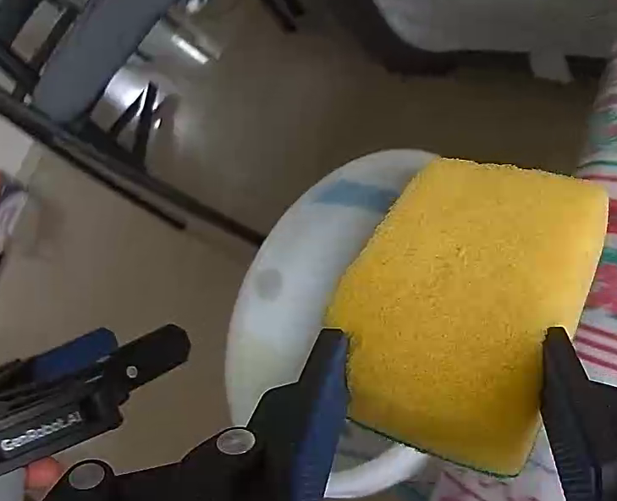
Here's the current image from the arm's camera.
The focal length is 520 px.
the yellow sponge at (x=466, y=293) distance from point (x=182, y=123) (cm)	133.6
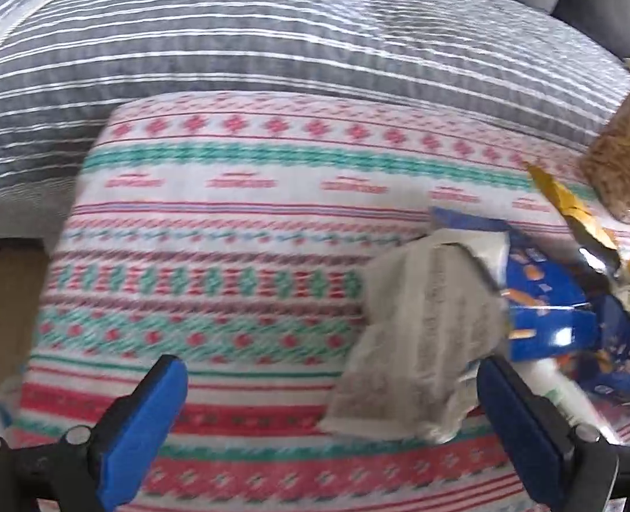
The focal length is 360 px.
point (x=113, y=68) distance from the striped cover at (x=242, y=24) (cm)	11.9
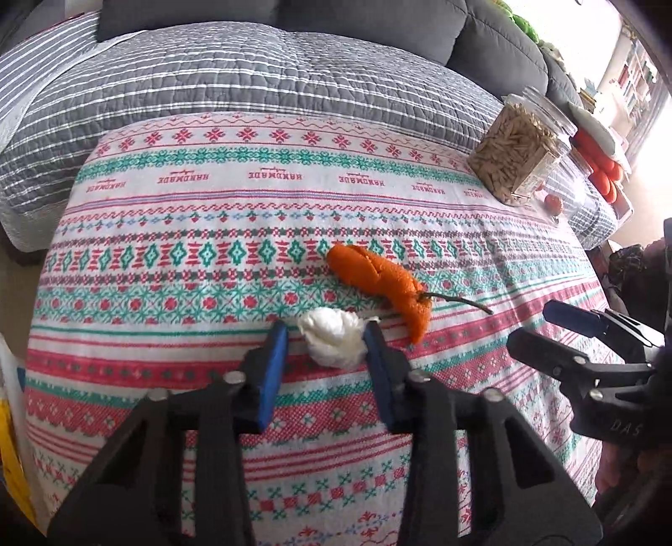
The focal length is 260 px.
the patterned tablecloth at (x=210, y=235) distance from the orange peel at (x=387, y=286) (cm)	10.8
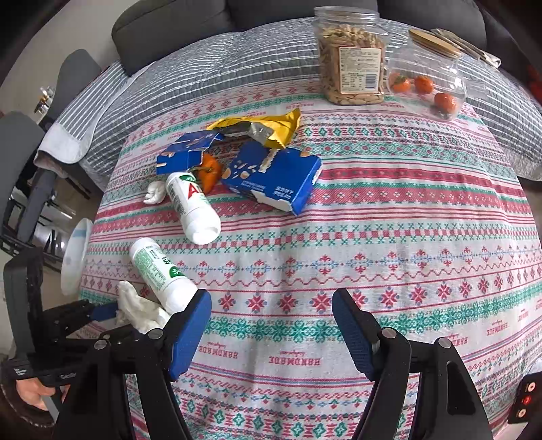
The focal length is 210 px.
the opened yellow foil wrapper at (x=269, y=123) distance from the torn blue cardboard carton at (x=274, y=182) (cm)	8.0
